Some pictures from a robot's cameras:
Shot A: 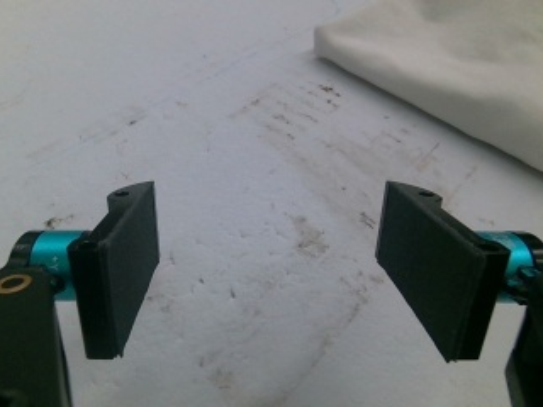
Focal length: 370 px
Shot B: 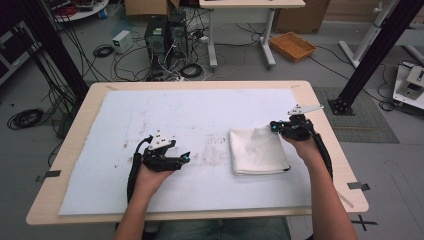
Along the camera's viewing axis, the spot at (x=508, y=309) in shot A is 15.4 cm out.
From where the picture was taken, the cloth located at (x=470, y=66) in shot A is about 23.9 cm away.
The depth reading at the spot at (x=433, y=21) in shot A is 27.0 cm.
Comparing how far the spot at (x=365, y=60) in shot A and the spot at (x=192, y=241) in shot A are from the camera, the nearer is the spot at (x=192, y=241) in shot A.
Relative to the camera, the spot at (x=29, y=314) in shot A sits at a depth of 5.7 cm.
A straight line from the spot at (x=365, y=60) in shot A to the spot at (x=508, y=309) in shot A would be 16.6 cm long.
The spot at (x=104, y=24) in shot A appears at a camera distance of 27.5 cm.
